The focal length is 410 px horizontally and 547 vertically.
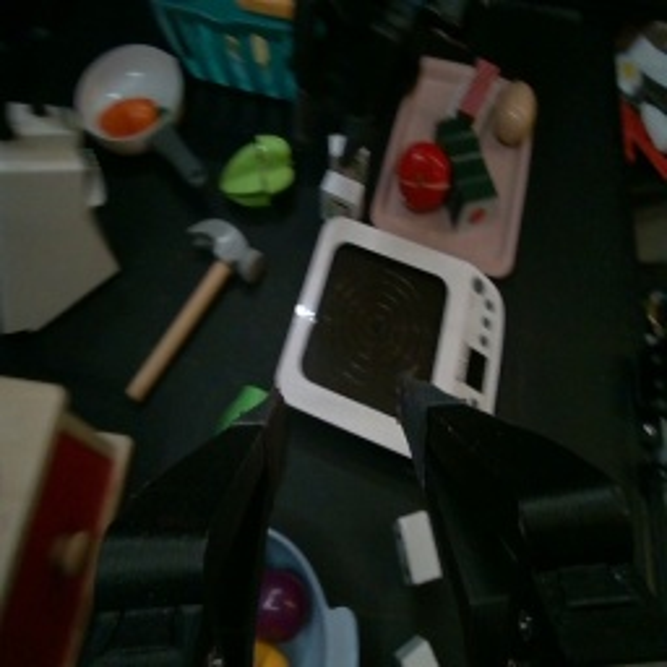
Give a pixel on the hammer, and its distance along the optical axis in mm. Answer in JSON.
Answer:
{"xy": [201, 303], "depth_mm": 387}

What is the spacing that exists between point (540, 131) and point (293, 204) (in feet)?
1.01

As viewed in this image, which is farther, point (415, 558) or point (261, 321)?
point (261, 321)

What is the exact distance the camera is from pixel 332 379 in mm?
342

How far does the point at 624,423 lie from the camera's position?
0.37 meters

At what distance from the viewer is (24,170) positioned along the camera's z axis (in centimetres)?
34.5

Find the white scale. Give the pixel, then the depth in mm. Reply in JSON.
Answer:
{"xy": [392, 326], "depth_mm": 357}

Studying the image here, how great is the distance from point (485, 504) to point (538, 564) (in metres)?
0.02

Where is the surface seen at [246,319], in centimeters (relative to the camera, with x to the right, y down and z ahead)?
(-7.7, -1.3, 39.2)

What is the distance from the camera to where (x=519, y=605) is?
2.99 inches

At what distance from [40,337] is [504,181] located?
496 mm

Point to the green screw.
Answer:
(243,407)

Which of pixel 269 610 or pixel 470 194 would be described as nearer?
pixel 269 610

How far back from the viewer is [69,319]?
1.276 ft

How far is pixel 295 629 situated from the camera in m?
0.29

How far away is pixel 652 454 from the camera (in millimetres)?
358

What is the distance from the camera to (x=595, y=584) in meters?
0.07

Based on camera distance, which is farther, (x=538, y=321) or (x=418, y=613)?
(x=538, y=321)

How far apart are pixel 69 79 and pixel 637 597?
627mm

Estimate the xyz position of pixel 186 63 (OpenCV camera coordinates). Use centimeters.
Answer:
(-16.9, -24.7, 48.5)
